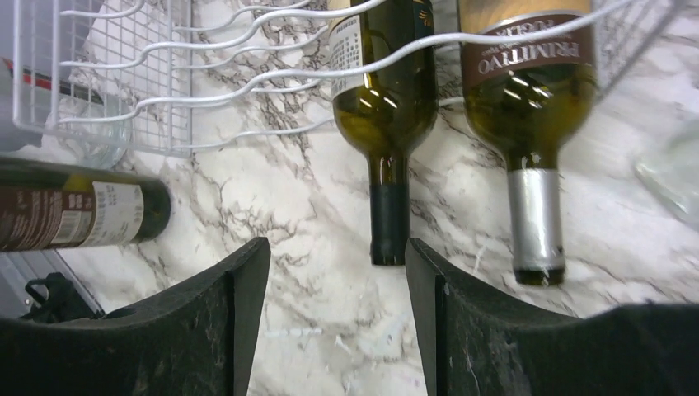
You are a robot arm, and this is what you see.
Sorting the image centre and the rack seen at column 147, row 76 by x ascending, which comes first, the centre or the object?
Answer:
The object.
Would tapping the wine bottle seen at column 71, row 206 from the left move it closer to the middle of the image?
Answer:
Yes.
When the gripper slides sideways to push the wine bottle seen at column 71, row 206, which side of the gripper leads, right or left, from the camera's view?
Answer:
Left.
